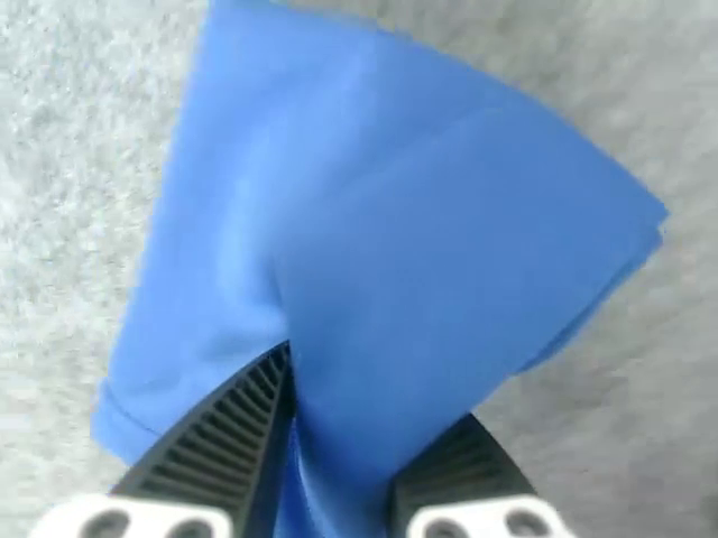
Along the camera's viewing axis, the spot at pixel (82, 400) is 205 mm out.
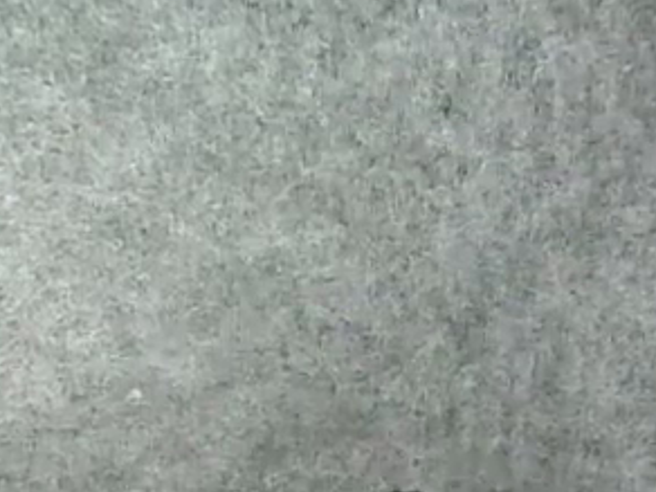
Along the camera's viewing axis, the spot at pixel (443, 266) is 216 mm out.
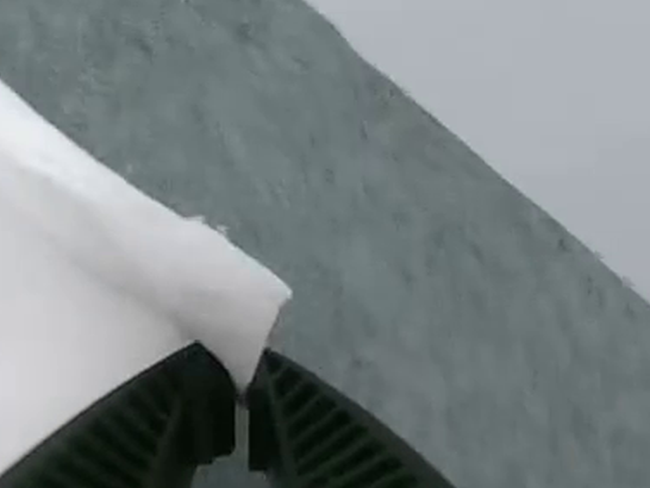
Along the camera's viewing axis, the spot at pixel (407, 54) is 442 mm out.
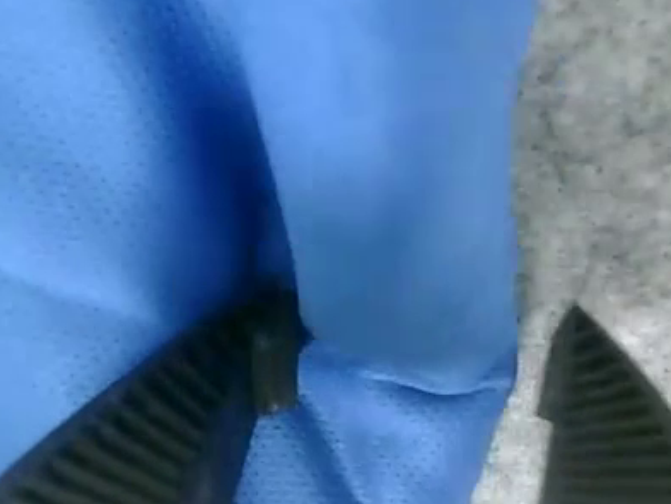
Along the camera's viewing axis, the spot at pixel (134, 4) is 109 mm out.
